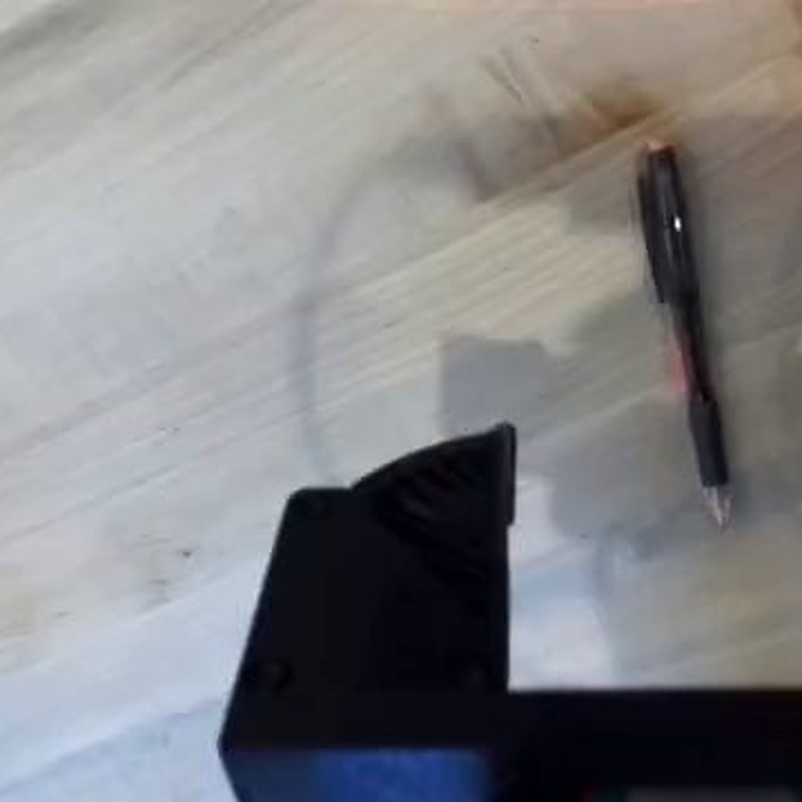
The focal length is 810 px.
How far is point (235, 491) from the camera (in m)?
0.34
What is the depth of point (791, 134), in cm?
29.7
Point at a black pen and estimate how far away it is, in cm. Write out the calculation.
Position in the image: (658, 188)
Edges: (650, 146), (721, 524)
Size in pixels = sqrt((721 - 650)^2 + (524 - 146)^2) = 385 px
Actual size ≈ 14.7 cm
Depth = focal length * actual size / size in pixels = 810 * 14.7 / 385 = 30.9 cm
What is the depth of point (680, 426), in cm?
31.7
